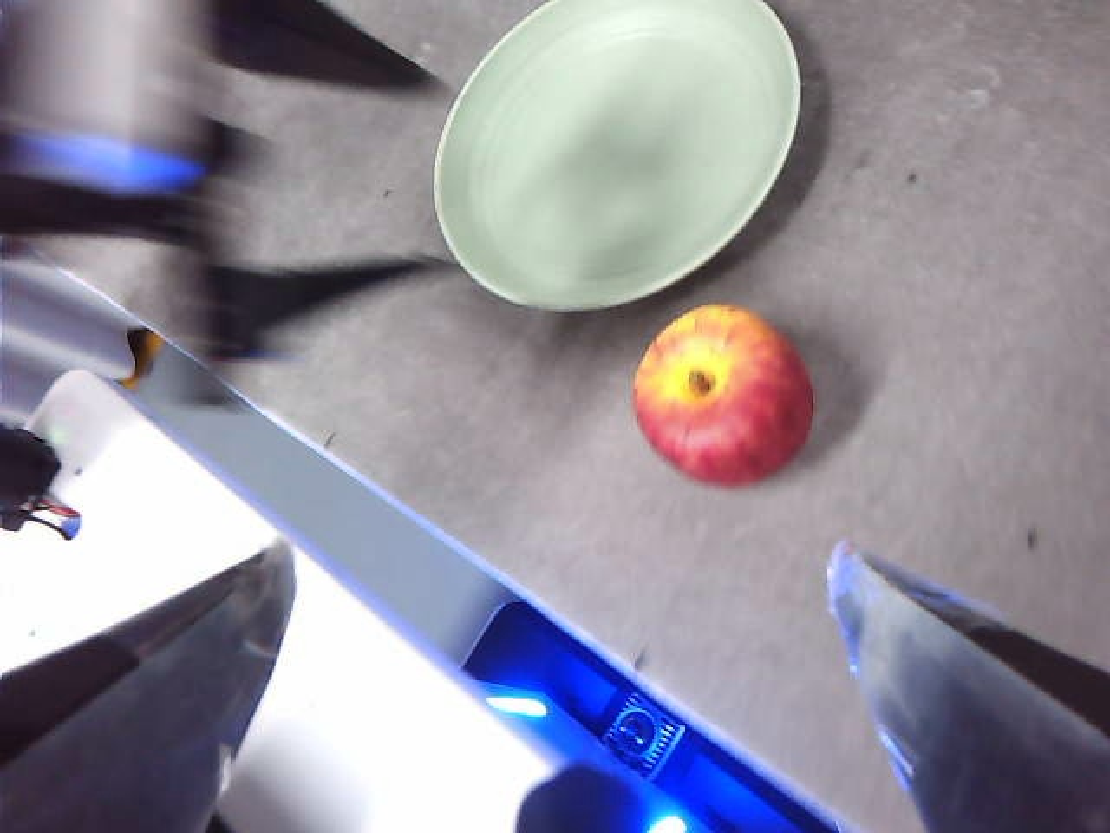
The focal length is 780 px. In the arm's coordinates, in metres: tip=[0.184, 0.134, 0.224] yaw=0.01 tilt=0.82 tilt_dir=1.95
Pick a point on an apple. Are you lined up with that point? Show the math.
Apple: pixel (722, 391)
Where the gripper would land, going straight down: (752, 661)
Offset right in the picture ≈ 0.006 m (measured in the arm's xy plane; from this camera angle, the point appears left of the landing spot)
Offset up in the picture ≈ 0.094 m
Picture right, in the arm's axes = (cos(yaw), sin(yaw)) = (cos(0.01), sin(0.01)) = (1.000, 0.010)
Picture up, in the arm's axes = (-sin(yaw), cos(yaw)) = (-0.010, 1.000)
Move = offset right * picture right + offset up * picture up = 0.006 * (1.000, 0.010) + 0.094 * (-0.010, 1.000) = (0.005, 0.094) m
New position = tip + move = (0.184, 0.134) + (0.005, 0.094) = (0.189, 0.228) m
Distance to move = sqrt(0.005^2 + 0.094^2) = 0.094 m
Lined up (within 0.02 m)? 0.094 >= 0.02, so no
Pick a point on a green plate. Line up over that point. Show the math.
Green plate: pixel (618, 134)
Where the gripper would land, going straight down: (752, 661)
Offset right in the picture ≈ -0.050 m
Offset up in the picture ≈ 0.278 m
Picture right, in the arm's axes = (cos(yaw), sin(yaw)) = (cos(0.01), sin(0.01)) = (1.000, 0.010)
Picture up, in the arm's axes = (-sin(yaw), cos(yaw)) = (-0.010, 1.000)
Move = offset right * picture right + offset up * picture up = -0.050 * (1.000, 0.010) + 0.278 * (-0.010, 1.000) = (-0.053, 0.278) m
New position = tip + move = (0.184, 0.134) + (-0.053, 0.278) = (0.131, 0.412) m
Distance to move = sqrt((-0.053)^2 + 0.278^2) = 0.283 m
Lined up already (within 0.02 m)? 0.283 >= 0.02, so no
